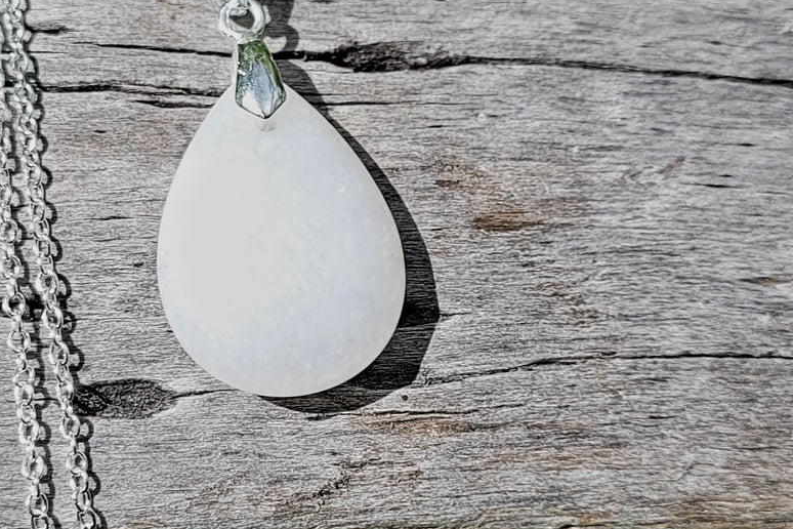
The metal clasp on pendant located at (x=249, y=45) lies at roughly twenty-two centimetres from the camera.
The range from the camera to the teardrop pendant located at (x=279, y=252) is twenty-two centimetres.
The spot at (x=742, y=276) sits twenty-three centimetres from the camera.
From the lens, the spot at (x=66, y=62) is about twenty-three centimetres away.
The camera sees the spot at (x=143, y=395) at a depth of twenty-three centimetres.
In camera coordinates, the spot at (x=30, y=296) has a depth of twenty-two centimetres.
